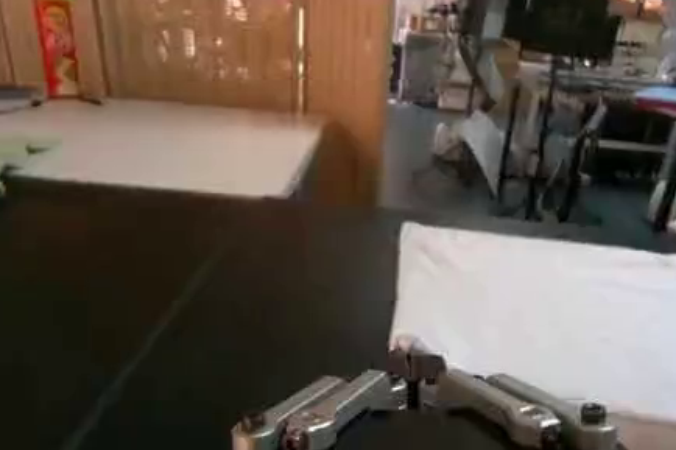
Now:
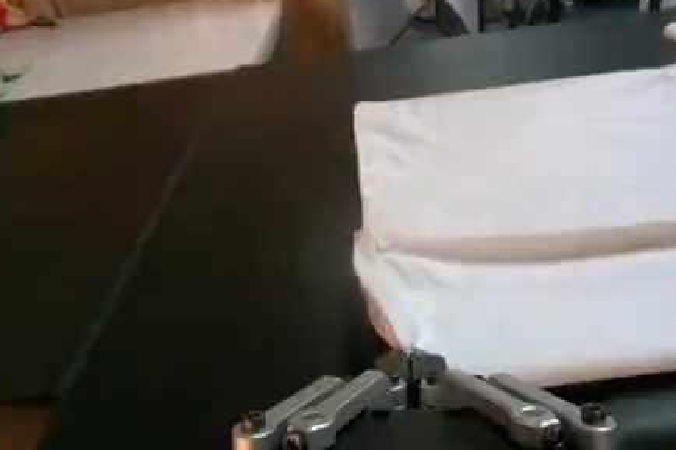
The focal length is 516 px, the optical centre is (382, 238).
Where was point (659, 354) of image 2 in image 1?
out of view
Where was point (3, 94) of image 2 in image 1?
[21, 167]
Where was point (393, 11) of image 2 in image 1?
[420, 147]
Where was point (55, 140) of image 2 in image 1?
[52, 236]
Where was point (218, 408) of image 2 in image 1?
out of view
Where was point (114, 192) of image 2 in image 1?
[92, 322]
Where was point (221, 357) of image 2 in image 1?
out of view
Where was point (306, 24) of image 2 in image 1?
[340, 155]
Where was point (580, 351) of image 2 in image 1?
out of view
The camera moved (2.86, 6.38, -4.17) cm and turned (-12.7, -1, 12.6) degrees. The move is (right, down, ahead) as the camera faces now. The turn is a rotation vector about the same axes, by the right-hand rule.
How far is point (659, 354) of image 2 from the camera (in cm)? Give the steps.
Match in image 1: out of view, so can't triangulate
Estimated depth ≈ 22.6 cm
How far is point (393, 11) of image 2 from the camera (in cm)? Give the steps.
Match in image 1: (420, 147)
Lens distortion: small
With the camera's turn undone = (420, 147) rotated by (12.7, 1, -12.6) degrees = (397, 15)
Shift in x = 397 - 393 = 4 px, too small to triangulate
Estimated depth ≈ 425.3 cm
